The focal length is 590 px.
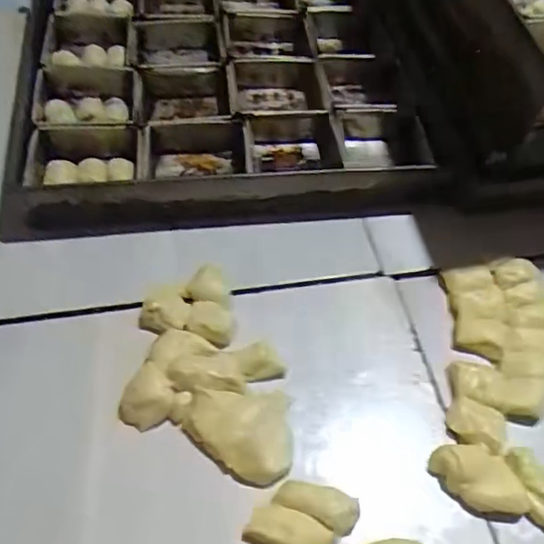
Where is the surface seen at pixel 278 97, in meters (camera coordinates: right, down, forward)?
(0.008, -0.222, 0.747)

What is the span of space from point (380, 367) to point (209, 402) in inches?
6.26

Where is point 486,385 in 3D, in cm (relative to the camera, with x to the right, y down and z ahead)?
(19.1, 10.1, 51.6)

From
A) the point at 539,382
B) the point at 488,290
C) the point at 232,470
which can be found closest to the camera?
the point at 232,470

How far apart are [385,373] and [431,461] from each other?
0.087 m

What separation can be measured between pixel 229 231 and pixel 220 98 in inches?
8.15

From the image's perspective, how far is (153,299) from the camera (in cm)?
53.0

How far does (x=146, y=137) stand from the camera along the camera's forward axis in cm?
61.9

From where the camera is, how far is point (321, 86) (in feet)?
2.429

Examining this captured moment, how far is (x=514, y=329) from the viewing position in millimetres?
547

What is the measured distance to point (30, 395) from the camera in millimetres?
700

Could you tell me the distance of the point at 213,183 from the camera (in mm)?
582

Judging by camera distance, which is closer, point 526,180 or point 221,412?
point 221,412

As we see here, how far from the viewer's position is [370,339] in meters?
0.541

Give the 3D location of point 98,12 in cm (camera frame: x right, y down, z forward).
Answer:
(-22.6, -33.8, 76.9)

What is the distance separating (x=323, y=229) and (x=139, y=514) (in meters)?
0.405

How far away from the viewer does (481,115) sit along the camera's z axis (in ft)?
2.355

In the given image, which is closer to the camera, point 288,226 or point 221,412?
point 221,412

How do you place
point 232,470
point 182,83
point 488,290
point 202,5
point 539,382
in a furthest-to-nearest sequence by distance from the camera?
1. point 202,5
2. point 182,83
3. point 488,290
4. point 539,382
5. point 232,470

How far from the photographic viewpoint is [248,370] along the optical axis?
50.5 centimetres

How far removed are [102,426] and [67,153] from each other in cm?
32.1

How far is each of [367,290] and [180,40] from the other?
1.459 feet

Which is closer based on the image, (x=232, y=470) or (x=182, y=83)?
(x=232, y=470)
